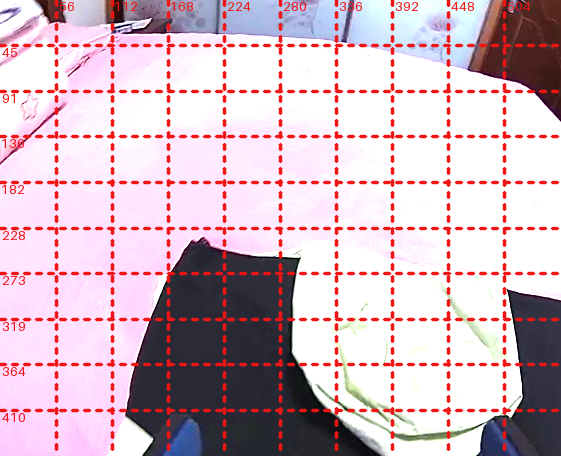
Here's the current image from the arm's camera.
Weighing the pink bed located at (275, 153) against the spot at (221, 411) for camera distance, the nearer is the spot at (221, 411).
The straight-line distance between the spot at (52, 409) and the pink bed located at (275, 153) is 52.6 cm.
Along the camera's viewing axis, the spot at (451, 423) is 30.0 cm out.
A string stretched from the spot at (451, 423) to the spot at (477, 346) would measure 10.2 cm.
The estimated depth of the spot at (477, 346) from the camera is 36.6 cm.
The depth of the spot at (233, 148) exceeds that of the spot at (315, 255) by 26.9 cm.
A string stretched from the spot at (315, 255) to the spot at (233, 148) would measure 34.6 cm.
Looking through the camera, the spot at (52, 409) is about 31.8 cm away.
